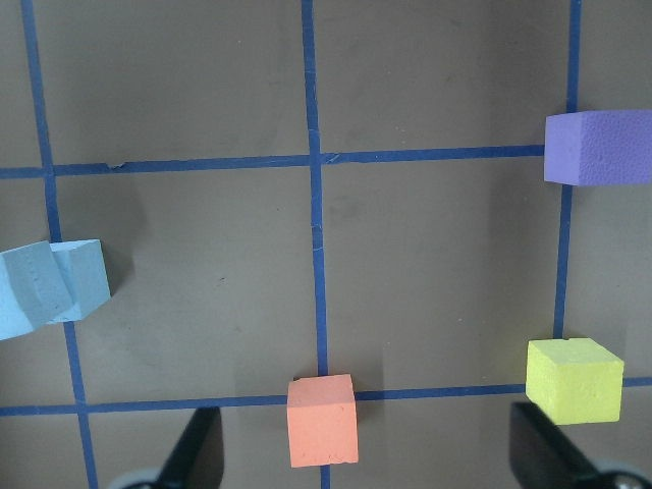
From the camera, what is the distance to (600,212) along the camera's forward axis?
0.451m

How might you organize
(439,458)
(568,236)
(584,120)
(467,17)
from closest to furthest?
1. (584,120)
2. (467,17)
3. (568,236)
4. (439,458)

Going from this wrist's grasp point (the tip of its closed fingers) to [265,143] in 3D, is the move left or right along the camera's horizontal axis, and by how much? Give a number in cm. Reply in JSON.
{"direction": "left", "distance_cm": 6.9}

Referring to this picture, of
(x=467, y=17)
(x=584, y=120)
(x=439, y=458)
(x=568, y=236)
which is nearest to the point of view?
(x=584, y=120)

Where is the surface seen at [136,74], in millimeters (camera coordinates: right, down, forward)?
(-170, -150, 419)

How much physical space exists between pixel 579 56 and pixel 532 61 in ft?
0.140

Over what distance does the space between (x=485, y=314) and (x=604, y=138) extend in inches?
7.48

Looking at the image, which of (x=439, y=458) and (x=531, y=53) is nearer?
(x=531, y=53)

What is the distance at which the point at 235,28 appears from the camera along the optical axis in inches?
16.26

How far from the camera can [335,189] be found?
441 mm

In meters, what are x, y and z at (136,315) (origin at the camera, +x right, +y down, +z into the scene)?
(-0.187, 0.069, 0.461)

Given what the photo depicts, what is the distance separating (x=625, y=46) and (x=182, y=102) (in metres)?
0.400

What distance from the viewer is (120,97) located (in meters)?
0.422

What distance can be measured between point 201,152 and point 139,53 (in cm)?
9.9

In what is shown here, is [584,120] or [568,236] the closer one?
[584,120]

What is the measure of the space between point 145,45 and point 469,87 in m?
0.289

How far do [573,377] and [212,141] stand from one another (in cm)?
38.5

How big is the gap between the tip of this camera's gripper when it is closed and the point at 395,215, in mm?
304

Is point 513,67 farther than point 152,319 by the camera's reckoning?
No

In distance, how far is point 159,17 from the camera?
16.15 inches

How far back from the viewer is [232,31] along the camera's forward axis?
413mm

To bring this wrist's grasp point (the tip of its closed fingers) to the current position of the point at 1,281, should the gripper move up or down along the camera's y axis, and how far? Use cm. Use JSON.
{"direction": "up", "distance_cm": 3.1}

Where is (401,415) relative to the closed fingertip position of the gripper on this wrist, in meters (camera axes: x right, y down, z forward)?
(0.064, 0.117, 0.325)

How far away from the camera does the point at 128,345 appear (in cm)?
46.6

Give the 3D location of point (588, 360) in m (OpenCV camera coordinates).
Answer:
(0.233, 0.103, 0.423)

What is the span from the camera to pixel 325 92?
42.5cm

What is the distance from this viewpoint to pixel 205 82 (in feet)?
1.381
